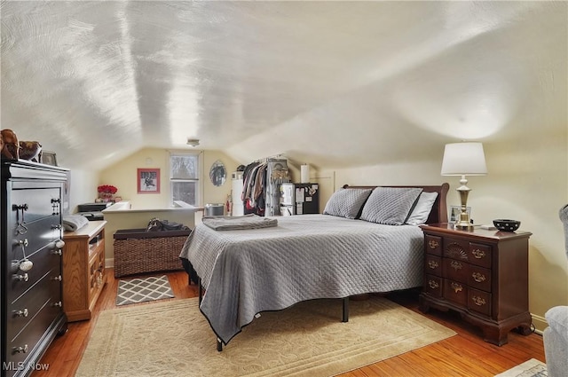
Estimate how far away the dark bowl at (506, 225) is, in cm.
223.1
